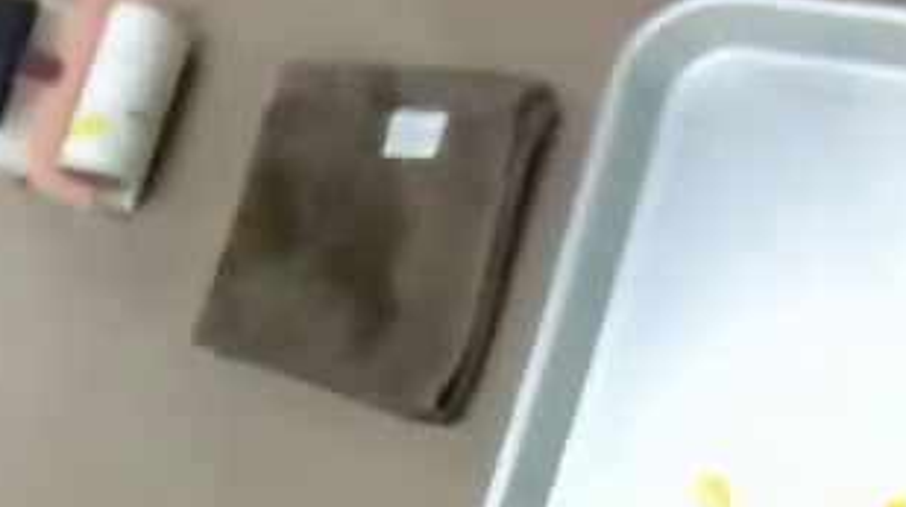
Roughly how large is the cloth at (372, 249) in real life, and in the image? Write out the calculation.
Real size: about 16.7 cm
Edge pixels: (326, 391), (431, 68)
Size in the image = sqrt((431 - 326)^2 + (391 - 68)^2) = 340 px
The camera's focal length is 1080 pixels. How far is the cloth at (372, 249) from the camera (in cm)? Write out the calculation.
Distance = focal length * real size / size in the image = 1080 * 16.7 / 340 = 53.0 cm
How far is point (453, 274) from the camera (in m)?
0.478
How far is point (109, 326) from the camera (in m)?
0.617
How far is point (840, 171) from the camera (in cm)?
38.9
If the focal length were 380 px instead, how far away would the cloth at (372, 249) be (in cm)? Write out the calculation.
Distance = focal length * real size / size in the image = 380 * 16.7 / 340 = 18.7 cm
